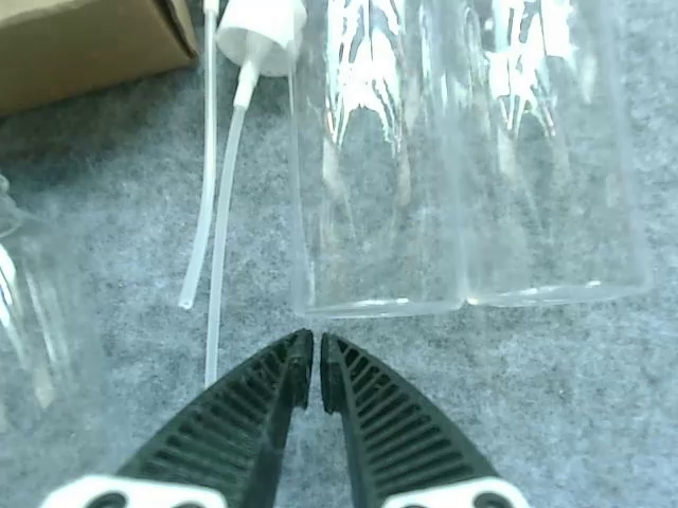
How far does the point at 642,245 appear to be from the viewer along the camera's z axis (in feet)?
0.458

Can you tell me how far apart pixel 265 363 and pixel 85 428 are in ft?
0.211

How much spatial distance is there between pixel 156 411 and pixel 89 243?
0.053 metres

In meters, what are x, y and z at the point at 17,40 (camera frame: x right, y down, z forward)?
(-0.081, -0.052, 0.116)

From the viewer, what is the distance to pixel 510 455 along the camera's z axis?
0.132 meters

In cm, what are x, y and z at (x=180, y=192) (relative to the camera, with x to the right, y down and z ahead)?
(-5.1, -1.9, 14.4)

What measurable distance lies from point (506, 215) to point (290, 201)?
64 millimetres

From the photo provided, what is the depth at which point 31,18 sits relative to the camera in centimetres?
11.0

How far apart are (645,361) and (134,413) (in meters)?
0.145

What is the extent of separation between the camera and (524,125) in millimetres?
145

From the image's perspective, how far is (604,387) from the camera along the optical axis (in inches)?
5.27

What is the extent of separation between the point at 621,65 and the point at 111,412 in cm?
18.3

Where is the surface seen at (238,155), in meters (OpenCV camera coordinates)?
(-0.034, -0.030, 0.146)

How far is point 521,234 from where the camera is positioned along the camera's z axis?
14.0cm

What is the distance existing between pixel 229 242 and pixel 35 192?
0.201 feet

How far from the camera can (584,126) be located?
14.5 cm

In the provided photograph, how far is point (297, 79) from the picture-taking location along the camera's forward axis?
149mm

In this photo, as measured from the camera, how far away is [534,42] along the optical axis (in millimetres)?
149
